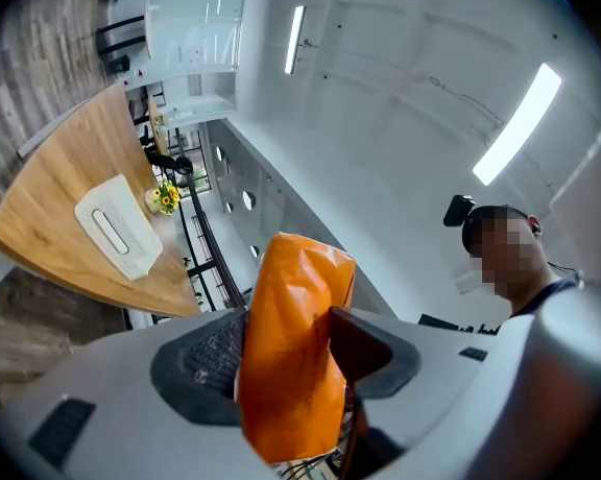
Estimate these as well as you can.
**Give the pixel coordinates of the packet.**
column 295, row 356

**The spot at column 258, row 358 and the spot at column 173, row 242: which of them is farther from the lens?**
The spot at column 173, row 242

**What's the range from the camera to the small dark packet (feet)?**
Not found

